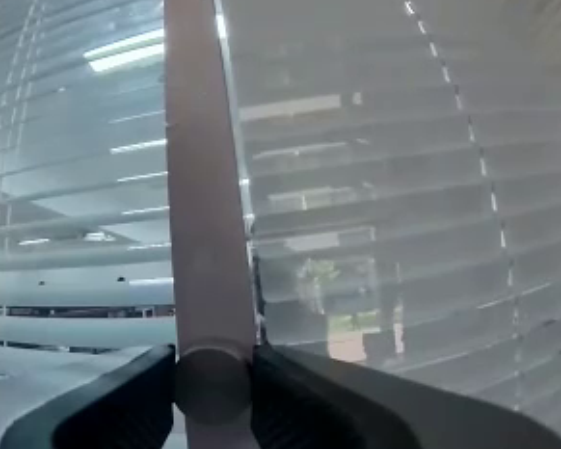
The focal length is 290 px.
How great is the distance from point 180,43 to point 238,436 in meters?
0.172

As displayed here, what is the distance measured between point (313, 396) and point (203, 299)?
0.173 ft

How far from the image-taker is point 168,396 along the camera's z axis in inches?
3.83

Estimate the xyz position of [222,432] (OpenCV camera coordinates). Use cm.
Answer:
(-1.9, 8.1, 9.9)

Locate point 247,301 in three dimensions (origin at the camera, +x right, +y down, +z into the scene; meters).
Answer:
(-0.012, 0.029, 0.107)

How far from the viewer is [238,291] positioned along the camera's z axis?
10.7 cm

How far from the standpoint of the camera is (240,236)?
0.360 feet

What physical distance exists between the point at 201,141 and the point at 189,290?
0.060 meters

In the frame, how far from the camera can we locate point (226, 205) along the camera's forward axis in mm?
110

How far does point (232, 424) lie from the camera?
0.099 meters

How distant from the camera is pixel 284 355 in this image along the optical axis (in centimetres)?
9.2

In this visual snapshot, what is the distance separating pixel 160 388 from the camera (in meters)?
0.092

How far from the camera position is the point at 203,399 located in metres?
0.097

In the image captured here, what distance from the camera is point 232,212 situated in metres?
0.110

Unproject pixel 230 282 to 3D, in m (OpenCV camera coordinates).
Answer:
(-0.018, 0.022, 0.107)
